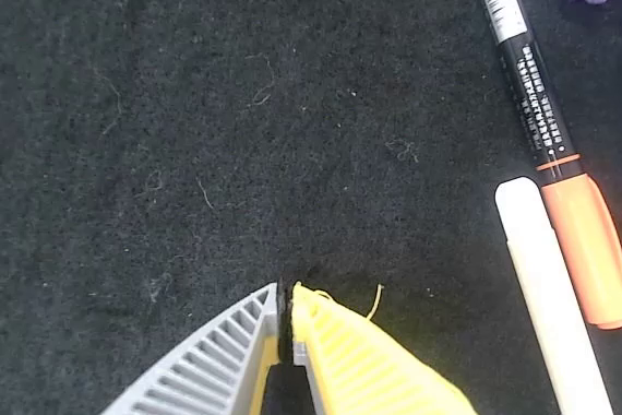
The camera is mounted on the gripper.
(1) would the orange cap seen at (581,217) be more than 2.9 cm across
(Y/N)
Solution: N.
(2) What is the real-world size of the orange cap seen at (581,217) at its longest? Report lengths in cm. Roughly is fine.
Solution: 4 cm.
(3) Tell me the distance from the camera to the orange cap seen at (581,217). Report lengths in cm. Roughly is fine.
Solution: 14 cm.
